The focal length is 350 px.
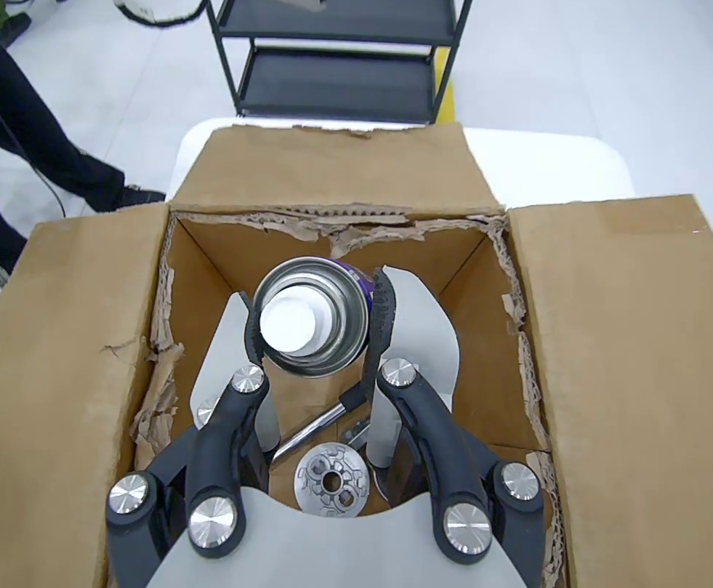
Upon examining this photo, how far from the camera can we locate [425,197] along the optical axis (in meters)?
0.239

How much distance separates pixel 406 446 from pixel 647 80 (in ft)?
7.366

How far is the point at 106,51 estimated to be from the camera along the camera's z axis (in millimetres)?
1417

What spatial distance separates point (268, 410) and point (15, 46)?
2.320 meters

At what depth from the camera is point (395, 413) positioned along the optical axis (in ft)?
0.265

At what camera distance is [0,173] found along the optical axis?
1.122m

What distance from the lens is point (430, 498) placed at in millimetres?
64

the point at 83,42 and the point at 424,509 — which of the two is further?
the point at 83,42

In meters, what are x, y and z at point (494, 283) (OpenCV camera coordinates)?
(0.093, -0.005, 0.240)

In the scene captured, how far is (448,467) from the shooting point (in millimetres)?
66

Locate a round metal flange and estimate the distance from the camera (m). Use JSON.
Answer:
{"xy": [332, 476], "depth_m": 0.271}

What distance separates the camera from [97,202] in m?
1.000

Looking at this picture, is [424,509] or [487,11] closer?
[424,509]

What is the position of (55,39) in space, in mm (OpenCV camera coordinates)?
(-1351, -1136, 1441)

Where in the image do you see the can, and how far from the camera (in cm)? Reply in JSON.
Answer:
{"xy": [313, 276], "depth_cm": 11.0}

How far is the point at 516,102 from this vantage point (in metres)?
1.450

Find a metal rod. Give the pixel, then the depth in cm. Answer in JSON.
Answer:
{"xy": [313, 426], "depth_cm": 31.5}

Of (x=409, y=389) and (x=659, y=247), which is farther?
(x=659, y=247)

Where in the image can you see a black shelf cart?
[344, 46]

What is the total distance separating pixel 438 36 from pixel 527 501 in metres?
1.302

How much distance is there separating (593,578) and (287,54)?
1.672 m
